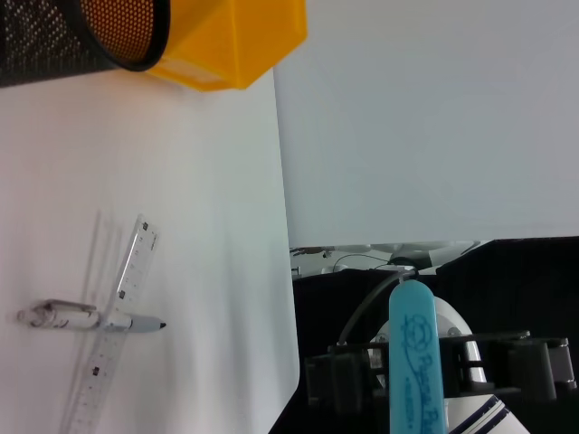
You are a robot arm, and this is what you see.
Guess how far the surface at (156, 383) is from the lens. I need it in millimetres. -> Around 424 mm
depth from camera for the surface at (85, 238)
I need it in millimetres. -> Around 354 mm
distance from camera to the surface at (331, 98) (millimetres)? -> Around 765 mm
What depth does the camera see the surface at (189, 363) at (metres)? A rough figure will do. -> Around 0.48 m
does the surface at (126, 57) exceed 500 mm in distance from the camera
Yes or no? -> No
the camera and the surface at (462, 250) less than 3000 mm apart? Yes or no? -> Yes
